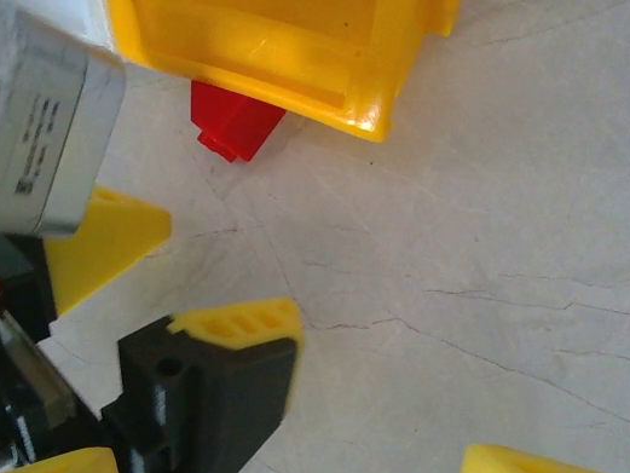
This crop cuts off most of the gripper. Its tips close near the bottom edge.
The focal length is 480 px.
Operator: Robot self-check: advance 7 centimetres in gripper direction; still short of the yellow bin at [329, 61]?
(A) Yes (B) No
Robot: (A)
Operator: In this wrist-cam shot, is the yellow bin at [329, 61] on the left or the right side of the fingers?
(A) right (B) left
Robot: (A)
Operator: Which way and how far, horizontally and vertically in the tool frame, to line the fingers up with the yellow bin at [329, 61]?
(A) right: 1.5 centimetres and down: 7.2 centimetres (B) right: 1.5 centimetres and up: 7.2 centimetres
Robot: (B)
